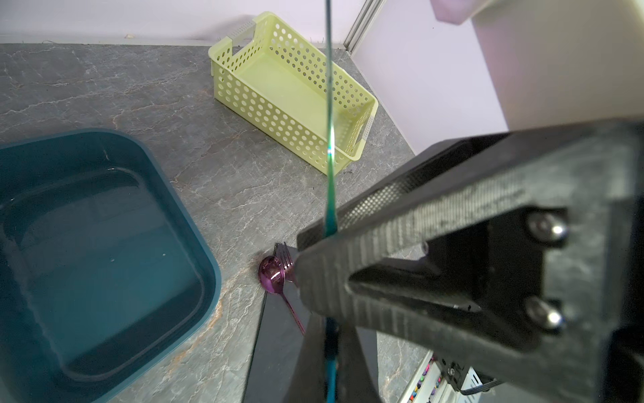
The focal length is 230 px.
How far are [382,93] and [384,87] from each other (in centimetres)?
1.7

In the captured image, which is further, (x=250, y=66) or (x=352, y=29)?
(x=352, y=29)

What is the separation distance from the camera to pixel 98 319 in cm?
24.3

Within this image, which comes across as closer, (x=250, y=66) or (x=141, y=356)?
(x=141, y=356)

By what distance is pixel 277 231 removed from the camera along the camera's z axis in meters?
0.379

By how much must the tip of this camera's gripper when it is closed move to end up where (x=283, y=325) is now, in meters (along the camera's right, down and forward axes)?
(-0.060, 0.120, 0.232)

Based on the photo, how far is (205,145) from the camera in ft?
1.243

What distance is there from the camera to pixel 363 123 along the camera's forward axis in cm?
50.3

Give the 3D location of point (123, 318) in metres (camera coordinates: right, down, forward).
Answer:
(-0.226, 0.126, 0.252)

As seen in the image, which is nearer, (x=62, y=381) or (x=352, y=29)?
(x=62, y=381)

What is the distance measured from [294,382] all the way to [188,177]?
0.358 metres

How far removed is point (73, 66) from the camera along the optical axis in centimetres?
33.3

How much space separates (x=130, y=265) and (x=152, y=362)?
0.121m

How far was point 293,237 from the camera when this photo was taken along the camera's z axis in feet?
1.273

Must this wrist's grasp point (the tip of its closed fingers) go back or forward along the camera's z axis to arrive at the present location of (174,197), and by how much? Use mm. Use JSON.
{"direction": "forward", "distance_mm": 172}

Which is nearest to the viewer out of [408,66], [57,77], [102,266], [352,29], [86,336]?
[86,336]

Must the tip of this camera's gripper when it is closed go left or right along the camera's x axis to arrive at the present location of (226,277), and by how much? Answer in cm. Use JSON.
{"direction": "left", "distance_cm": 13.9}

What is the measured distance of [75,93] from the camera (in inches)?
12.64

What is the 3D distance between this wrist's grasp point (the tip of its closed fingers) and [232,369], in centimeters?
26.7

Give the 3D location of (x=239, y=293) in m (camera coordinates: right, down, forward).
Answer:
(-0.121, 0.125, 0.318)

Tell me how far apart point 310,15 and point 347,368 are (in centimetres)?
73.1

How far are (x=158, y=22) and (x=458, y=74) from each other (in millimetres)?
658

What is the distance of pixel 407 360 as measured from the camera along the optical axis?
15.60 inches

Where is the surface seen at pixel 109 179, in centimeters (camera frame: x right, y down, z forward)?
(-28.4, -2.3, 29.5)

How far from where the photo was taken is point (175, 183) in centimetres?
33.5

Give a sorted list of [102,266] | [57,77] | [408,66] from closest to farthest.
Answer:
1. [102,266]
2. [57,77]
3. [408,66]

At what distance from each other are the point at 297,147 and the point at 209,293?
270mm
